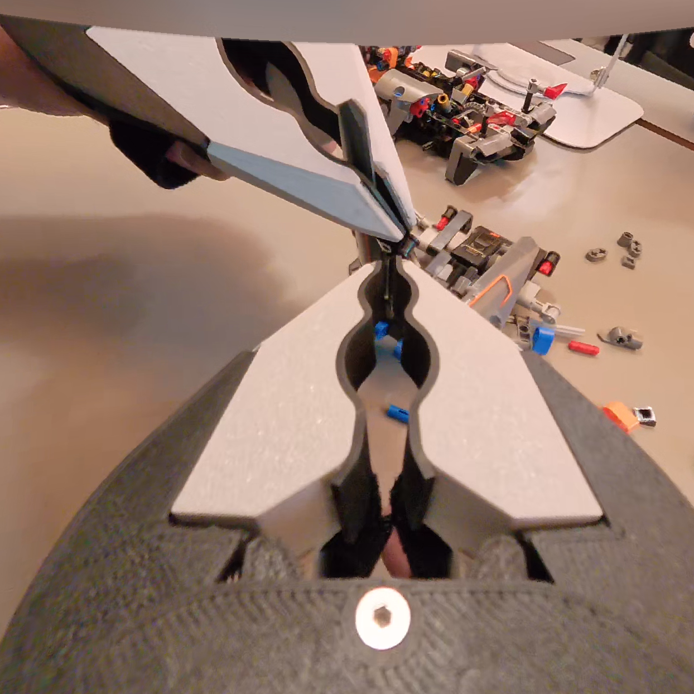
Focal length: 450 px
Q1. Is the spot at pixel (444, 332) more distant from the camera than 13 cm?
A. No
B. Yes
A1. A.

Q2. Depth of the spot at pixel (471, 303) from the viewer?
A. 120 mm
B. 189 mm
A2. B.

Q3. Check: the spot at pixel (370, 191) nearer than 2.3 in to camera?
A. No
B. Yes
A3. A.

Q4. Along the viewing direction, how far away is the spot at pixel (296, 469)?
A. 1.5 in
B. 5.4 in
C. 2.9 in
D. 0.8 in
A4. C.

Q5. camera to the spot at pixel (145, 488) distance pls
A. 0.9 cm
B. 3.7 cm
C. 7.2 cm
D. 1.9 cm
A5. C.

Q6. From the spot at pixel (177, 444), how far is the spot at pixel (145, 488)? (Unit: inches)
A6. 0.3 in

